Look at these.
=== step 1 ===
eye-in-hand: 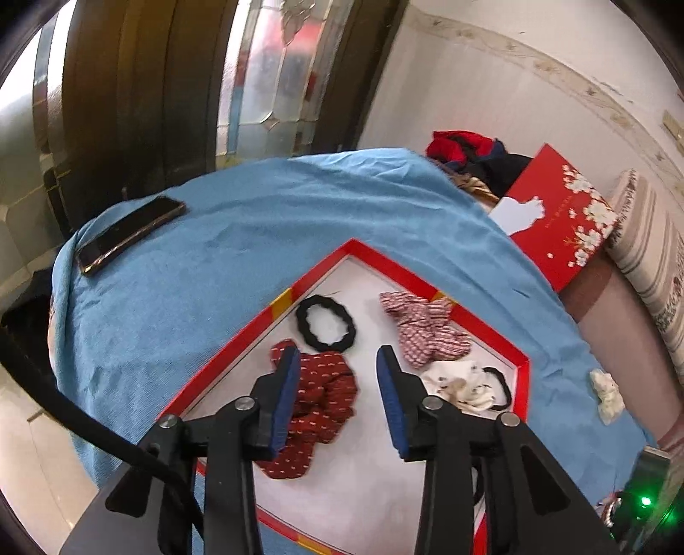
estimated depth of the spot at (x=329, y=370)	7in.
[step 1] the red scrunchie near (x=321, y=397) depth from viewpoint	6in.
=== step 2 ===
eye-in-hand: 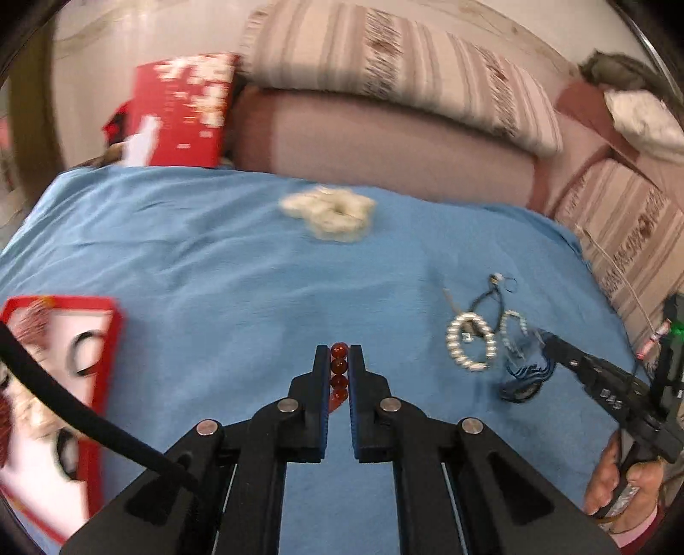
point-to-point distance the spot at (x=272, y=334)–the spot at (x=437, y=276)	9in.
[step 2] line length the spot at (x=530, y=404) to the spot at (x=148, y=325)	17in.
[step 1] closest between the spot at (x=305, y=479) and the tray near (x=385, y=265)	The spot at (x=305, y=479).
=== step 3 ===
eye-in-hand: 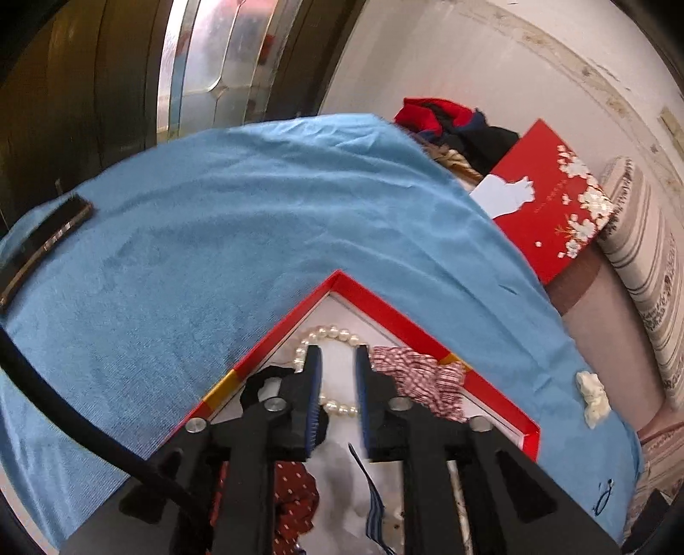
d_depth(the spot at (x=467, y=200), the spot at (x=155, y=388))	11in.
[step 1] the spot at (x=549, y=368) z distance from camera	11in.
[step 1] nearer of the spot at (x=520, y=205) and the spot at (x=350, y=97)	The spot at (x=520, y=205).
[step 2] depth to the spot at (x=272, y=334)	9in.
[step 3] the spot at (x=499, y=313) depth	12in.
